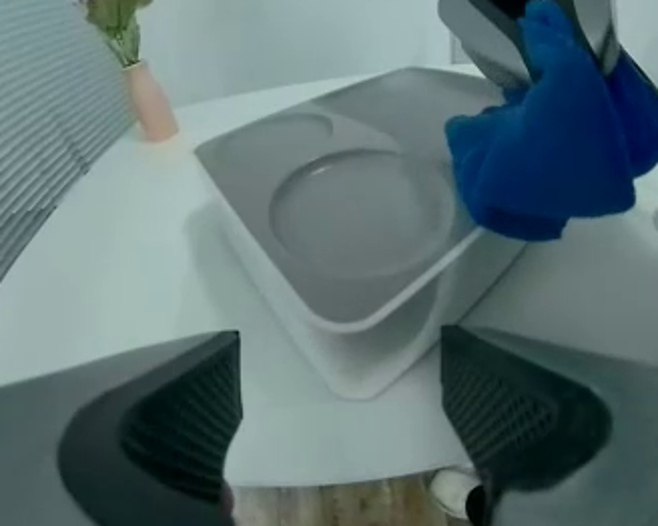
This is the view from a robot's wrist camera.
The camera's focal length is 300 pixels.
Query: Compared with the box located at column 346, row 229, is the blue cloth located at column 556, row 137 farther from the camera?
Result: no
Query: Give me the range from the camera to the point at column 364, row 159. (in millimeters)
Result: 164
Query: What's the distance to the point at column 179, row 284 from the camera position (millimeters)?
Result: 237
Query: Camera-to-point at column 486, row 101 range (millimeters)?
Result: 197
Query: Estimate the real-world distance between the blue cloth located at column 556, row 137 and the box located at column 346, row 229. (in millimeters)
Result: 89
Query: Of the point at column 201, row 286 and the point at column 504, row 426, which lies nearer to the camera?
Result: point at column 504, row 426
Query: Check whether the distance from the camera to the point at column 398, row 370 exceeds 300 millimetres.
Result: no
